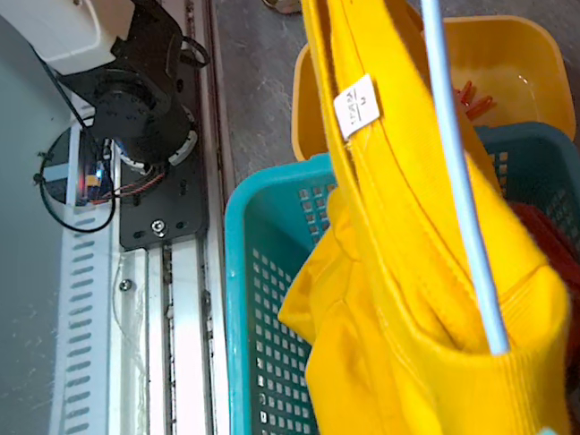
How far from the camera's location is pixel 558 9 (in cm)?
60.6

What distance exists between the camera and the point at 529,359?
113 millimetres

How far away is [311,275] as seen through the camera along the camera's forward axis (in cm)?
45.4

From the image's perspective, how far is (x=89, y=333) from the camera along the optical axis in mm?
564

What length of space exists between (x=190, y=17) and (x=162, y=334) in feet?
1.079

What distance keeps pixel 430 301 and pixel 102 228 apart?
50.0cm

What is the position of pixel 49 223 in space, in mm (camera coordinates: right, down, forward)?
(-197, 1, 617)

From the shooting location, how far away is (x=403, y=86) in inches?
5.97

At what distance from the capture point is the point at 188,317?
0.552m

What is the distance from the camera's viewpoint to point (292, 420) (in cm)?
45.1

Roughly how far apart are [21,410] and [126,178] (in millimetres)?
182

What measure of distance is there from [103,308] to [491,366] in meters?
0.490

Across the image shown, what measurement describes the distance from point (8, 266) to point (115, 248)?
85mm

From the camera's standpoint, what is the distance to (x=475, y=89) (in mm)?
579

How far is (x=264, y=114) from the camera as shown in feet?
2.051

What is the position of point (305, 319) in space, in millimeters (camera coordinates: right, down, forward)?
(15, 63, 428)

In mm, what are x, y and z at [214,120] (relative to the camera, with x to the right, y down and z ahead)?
(-66, -91, 632)

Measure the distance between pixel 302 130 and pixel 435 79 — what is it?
1.324 ft
